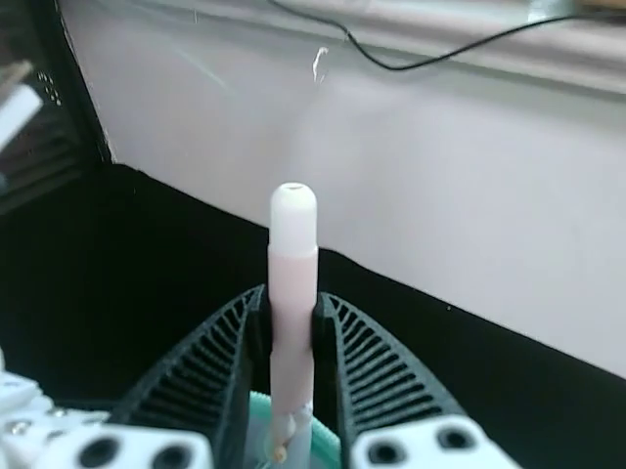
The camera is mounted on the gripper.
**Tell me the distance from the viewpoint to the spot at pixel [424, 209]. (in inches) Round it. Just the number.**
17

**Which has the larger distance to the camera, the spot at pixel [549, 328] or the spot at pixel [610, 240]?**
spot at pixel [549, 328]

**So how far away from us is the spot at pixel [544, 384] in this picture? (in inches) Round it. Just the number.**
15

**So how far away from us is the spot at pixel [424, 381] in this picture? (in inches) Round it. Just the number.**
4

